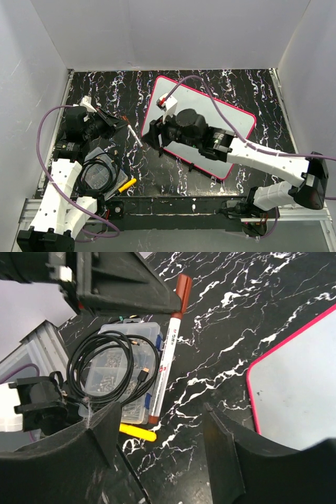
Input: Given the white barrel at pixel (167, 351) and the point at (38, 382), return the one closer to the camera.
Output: The white barrel at pixel (167, 351).
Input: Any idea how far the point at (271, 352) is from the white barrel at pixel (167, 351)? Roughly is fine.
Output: Around 20 centimeters.
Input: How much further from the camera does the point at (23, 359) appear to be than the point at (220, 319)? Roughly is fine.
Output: The point at (23, 359) is farther by 15 centimeters.
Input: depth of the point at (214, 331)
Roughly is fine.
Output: Close to 45 centimeters.
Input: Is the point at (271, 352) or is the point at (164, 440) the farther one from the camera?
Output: The point at (164, 440) is the more distant one.
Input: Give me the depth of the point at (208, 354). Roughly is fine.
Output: That's 44 centimeters.
